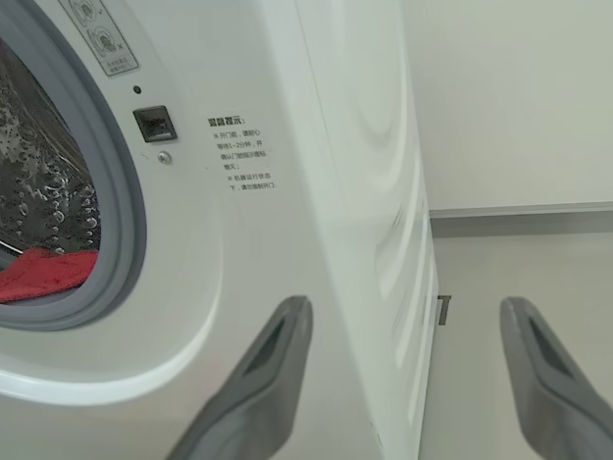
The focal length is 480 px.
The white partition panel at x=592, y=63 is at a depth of 0.741 metres.
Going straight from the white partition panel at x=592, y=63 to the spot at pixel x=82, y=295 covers 0.779 metres.
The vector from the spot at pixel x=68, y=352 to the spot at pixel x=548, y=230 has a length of 0.857 metres.
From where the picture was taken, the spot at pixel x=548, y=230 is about 0.931 metres away.
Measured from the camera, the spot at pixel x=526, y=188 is 0.866 metres away.
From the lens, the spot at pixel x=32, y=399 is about 0.480 metres away.
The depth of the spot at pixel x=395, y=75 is 0.557 metres.
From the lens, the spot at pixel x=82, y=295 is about 0.410 metres away.
